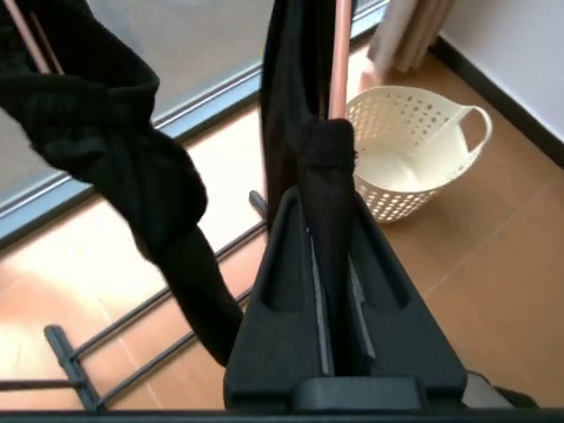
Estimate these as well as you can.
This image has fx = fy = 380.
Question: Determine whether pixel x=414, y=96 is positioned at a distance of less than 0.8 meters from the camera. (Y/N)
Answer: N

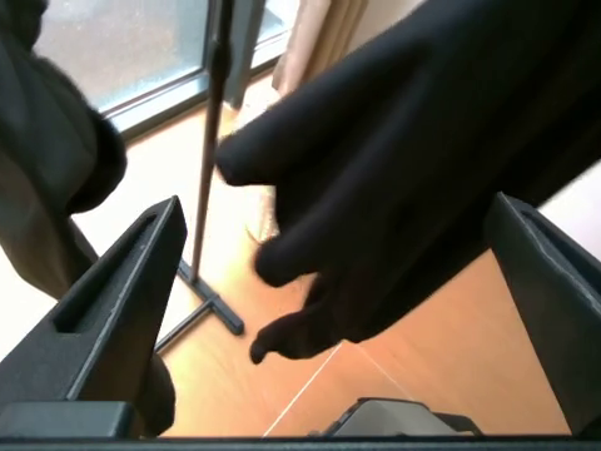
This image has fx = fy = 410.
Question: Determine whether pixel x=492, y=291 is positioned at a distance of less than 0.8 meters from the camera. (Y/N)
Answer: N

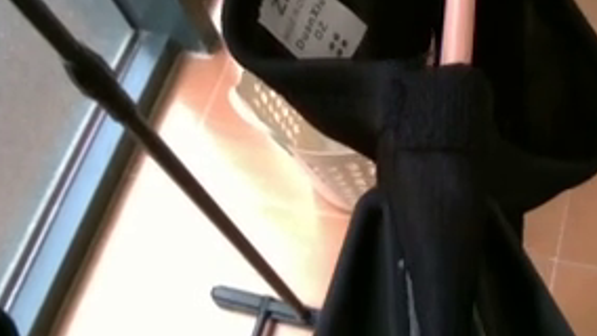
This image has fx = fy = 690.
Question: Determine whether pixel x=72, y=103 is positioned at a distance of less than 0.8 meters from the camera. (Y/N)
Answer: N

